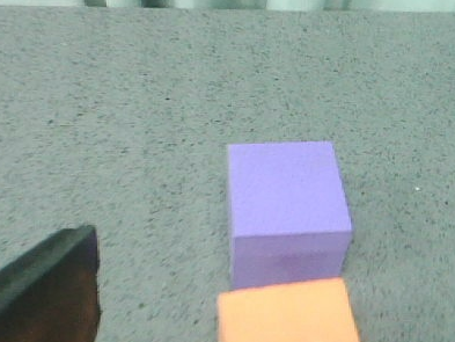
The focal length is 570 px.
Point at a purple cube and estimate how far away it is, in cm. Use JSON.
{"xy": [288, 213], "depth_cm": 28.8}
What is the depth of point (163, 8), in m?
0.493
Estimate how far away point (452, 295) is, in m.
0.330
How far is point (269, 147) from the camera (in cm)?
31.7
